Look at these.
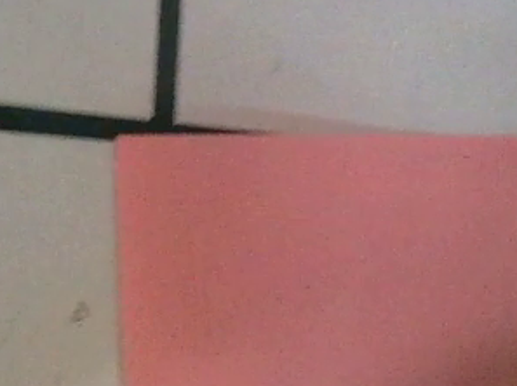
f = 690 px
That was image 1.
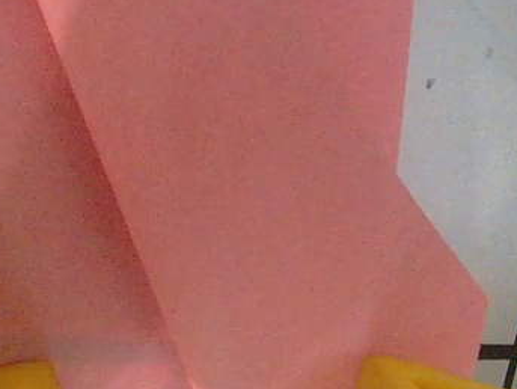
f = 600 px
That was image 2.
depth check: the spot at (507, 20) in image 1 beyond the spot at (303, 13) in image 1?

Yep

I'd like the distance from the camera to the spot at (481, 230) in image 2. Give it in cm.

14.4 cm

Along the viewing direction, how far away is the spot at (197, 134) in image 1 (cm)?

11.3 cm

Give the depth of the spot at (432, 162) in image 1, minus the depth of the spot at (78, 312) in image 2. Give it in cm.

5.2 cm

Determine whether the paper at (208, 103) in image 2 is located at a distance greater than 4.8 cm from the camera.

Yep

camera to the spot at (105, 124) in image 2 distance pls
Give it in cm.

8.1 cm

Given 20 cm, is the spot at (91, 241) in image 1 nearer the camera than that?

Yep

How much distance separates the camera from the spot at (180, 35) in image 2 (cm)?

8.4 cm

